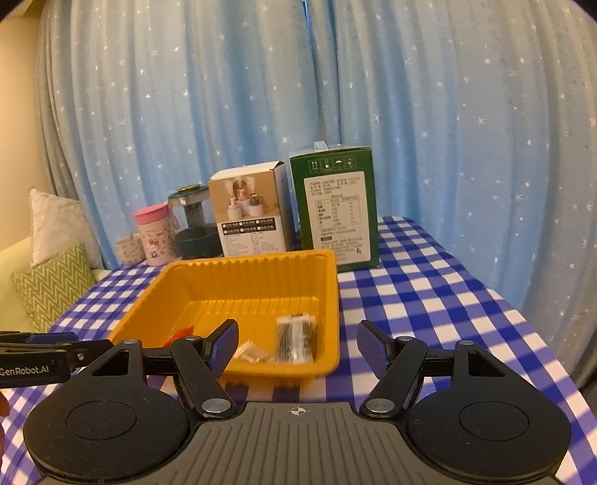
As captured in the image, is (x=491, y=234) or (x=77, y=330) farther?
(x=491, y=234)

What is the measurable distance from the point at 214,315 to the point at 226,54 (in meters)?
0.736

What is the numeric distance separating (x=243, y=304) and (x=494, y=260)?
733mm

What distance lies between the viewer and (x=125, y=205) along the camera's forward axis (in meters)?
1.071

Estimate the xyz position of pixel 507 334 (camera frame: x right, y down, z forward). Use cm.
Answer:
(26.5, 9.5, 27.0)

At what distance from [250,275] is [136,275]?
1.191 feet

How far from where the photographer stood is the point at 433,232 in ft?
2.405

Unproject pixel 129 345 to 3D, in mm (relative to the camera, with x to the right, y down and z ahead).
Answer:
(-56, 29, 79)

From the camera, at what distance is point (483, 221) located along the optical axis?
2.161 feet

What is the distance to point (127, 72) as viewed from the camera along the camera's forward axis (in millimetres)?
731

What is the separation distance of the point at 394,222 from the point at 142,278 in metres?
0.617

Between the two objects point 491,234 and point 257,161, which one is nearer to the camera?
point 491,234

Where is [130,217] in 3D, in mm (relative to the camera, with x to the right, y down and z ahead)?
(-747, -184, 1086)

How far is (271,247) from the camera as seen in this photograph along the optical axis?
548mm

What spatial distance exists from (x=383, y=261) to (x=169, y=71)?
87.5 cm

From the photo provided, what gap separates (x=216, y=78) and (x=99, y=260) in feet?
3.483

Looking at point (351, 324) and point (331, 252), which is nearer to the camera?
point (351, 324)

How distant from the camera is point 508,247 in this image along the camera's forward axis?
0.681m

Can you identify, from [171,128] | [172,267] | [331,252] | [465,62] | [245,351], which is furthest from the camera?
[171,128]

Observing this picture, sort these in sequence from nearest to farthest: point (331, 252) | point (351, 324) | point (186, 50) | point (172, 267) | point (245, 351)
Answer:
1. point (245, 351)
2. point (351, 324)
3. point (331, 252)
4. point (172, 267)
5. point (186, 50)

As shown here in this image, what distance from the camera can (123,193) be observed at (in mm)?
1041

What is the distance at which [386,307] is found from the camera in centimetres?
36.7

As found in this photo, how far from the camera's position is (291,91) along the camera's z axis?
1.950 ft
